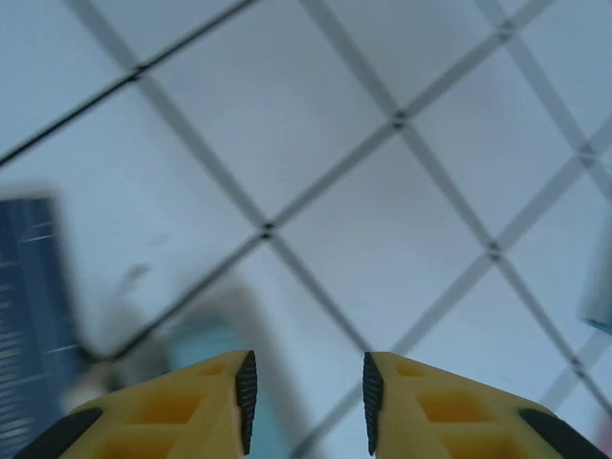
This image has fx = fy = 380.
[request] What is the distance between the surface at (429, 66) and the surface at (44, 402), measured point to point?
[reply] around 0.261 metres
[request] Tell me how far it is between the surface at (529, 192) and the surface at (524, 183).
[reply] around 0.007 metres
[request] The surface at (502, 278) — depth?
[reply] around 0.232 metres
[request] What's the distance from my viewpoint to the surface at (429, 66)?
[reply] around 0.224 metres
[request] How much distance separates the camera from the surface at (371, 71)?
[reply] around 0.214 metres
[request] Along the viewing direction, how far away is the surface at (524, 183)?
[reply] around 0.239 metres
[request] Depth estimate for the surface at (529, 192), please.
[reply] around 0.239 metres
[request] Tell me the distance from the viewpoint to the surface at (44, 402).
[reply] around 0.161 metres
